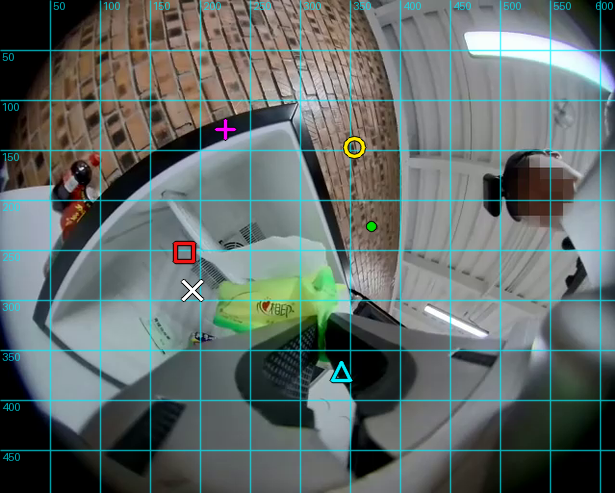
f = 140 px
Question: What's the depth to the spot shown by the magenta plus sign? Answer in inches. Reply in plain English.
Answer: The image puts the spot shown by the magenta plus sign at a depth of 4.0 inches.

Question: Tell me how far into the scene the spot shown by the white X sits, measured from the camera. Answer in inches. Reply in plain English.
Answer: In this image, the depth of the spot shown by the white X is roughly 11.5 inches.

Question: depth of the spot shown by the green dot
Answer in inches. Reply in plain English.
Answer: From the look of it, the spot shown by the green dot is 38.6 inches from the camera.

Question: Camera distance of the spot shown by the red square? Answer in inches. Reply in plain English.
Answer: Looking through the camera, the spot shown by the red square is about 10.4 inches away.

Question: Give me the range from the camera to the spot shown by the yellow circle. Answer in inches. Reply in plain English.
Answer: From where the picture was taken, the spot shown by the yellow circle is about 25.1 inches away.

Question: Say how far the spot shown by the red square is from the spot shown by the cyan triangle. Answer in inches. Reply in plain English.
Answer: The spot shown by the cyan triangle lies at a distance from the spot shown by the red square of about 13.7 inches.

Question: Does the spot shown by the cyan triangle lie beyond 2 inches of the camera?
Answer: Yep

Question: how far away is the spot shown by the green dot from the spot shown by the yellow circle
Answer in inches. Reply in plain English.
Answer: The spot shown by the yellow circle and the spot shown by the green dot are 21.6 inches apart.

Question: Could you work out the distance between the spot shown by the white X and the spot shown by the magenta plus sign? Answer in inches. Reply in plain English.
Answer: The distance of the spot shown by the white X from the spot shown by the magenta plus sign is about 13.6 inches.

